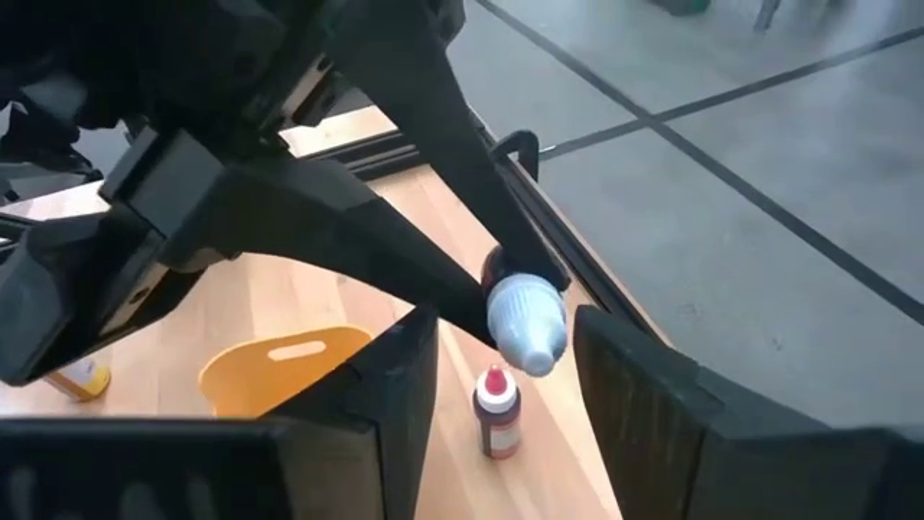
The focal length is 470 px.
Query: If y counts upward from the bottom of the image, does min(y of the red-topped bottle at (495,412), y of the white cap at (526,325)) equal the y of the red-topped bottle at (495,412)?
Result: Yes
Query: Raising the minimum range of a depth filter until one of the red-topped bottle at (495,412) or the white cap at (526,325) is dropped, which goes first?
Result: The white cap
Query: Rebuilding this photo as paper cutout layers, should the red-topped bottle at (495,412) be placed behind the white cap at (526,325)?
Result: Yes
